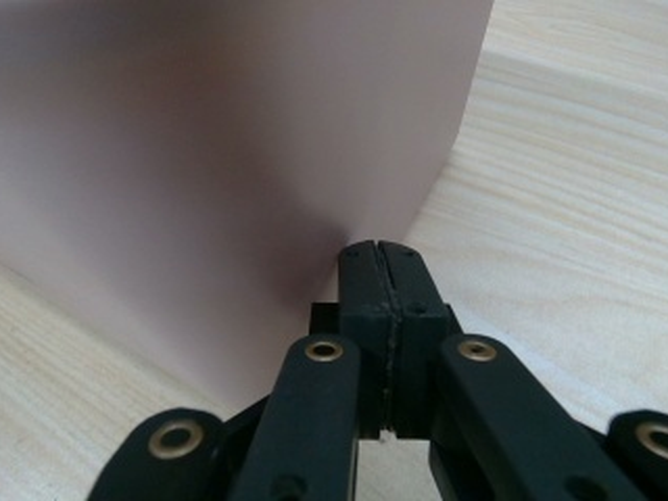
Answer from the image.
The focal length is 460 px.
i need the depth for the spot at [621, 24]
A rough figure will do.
The distance between the camera and the spot at [621, 24] comes out to 0.25 metres.

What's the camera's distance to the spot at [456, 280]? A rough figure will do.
Along the camera's viewing axis, the spot at [456, 280] is 0.16 metres out.

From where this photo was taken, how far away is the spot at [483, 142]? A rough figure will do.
By my estimate, the spot at [483, 142] is 0.20 metres from the camera.

